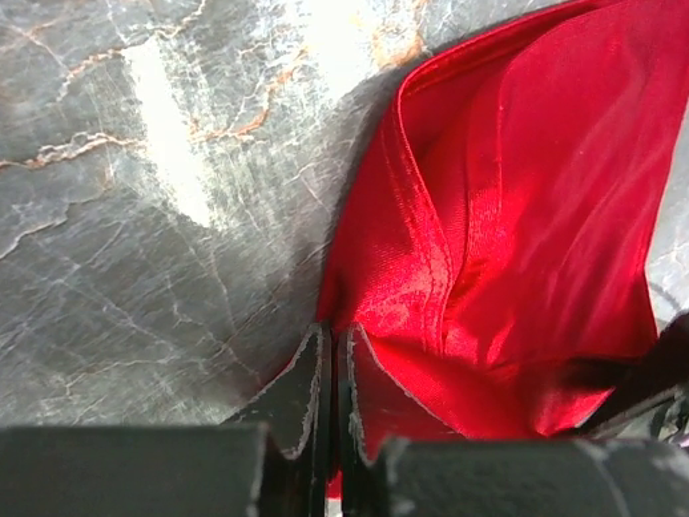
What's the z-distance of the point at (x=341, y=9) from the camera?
0.120 metres
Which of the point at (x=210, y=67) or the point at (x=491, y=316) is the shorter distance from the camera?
the point at (x=210, y=67)
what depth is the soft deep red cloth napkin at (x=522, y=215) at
0.191 metres
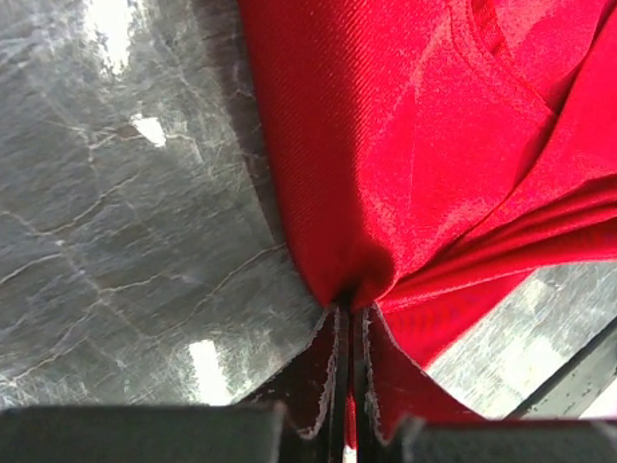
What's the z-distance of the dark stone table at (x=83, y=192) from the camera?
0.092 metres
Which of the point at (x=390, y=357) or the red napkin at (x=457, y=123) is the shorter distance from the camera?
the point at (x=390, y=357)
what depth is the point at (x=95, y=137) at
0.089 metres
